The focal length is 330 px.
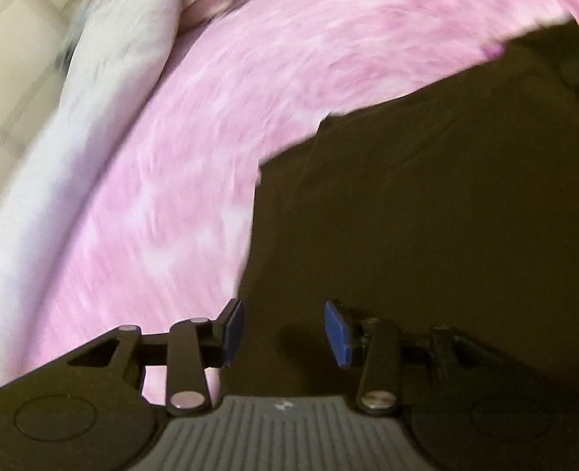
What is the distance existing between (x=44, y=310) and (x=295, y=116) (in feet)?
1.61

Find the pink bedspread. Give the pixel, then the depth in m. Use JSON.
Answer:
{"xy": [211, 132], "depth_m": 0.412}

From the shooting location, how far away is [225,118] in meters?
0.41

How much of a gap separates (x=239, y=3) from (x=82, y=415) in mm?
808

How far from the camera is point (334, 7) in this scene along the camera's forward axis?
42.4 centimetres

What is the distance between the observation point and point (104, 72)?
566mm

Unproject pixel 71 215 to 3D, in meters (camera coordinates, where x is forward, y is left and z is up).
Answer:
(0.462, 0.365, 0.031)

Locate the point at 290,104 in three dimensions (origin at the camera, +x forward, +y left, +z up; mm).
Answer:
(354, -1, 148)

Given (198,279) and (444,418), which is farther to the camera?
(198,279)

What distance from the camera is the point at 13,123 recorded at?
1013mm

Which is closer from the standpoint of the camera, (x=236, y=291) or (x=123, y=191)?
(x=236, y=291)

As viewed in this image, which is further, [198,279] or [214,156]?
[214,156]

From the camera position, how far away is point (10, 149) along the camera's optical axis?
1.02 m

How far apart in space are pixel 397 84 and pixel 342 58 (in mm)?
101

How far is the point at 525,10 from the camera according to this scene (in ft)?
0.79

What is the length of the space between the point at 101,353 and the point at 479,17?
1.436 feet

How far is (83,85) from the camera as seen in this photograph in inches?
25.46

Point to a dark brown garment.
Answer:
[442,220]

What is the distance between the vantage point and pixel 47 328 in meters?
0.42
